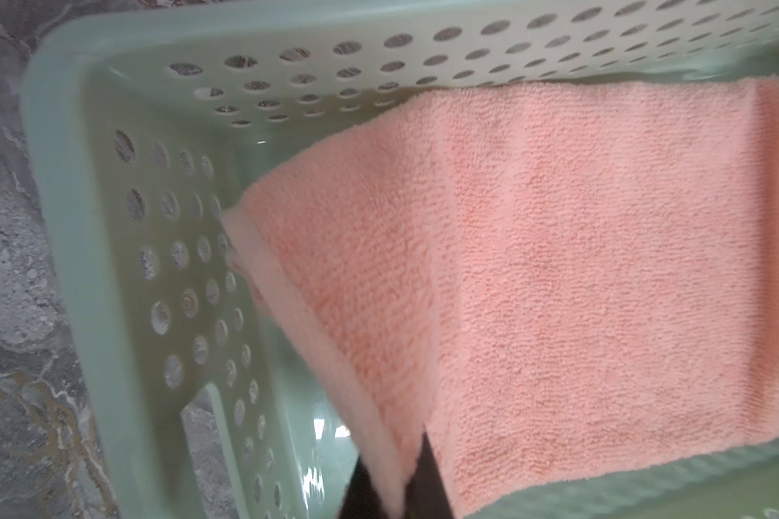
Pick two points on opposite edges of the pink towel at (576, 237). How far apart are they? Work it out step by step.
True span ~ 17.2 cm
Edges: (544, 84), (625, 469)
Span in pixels = sqrt((625 - 544)**2 + (469 - 84)**2) = 393 px
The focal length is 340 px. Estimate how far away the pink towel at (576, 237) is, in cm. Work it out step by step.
Distance = focal length * true span / span in pixels = 340 * 17.2 / 393 = 14.9 cm
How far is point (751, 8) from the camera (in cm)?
12.6
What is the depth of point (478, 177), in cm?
13.7
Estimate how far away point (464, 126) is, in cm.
13.3
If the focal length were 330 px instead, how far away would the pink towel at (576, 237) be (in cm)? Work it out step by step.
Distance = focal length * true span / span in pixels = 330 * 17.2 / 393 = 14.4 cm
